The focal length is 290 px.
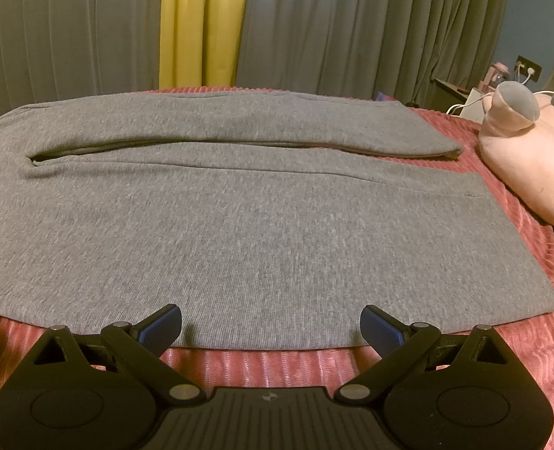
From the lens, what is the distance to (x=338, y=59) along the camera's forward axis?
1165 mm

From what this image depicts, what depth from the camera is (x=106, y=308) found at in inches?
6.61

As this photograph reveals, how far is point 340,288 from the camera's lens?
21.0 cm

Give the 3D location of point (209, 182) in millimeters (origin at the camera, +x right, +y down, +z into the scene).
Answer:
(-69, -44, 287)

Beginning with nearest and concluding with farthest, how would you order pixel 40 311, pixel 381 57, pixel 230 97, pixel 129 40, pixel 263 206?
pixel 40 311 → pixel 263 206 → pixel 230 97 → pixel 129 40 → pixel 381 57

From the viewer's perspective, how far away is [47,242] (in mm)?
202

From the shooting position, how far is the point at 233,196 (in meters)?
0.275

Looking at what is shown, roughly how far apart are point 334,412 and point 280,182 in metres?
0.263

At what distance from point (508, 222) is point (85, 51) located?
1471 mm

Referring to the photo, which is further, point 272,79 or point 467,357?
point 272,79

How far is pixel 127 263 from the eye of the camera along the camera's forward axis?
20.1 cm

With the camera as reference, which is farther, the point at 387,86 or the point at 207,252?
the point at 387,86

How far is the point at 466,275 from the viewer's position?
0.233m

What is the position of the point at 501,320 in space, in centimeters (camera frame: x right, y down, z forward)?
(20.5, 8.3, 19.6)

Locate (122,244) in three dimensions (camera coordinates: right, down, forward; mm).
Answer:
(-127, 15, 215)

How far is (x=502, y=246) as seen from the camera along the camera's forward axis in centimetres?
27.1

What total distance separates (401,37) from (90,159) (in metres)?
1.406

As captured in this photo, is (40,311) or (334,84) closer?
(40,311)

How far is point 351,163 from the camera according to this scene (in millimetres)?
342

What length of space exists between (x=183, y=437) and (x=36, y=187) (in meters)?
0.338

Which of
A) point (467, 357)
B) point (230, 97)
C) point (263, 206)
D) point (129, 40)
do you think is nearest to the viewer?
point (467, 357)

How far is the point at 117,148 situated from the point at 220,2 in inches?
38.69

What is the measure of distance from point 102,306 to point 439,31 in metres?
1.716
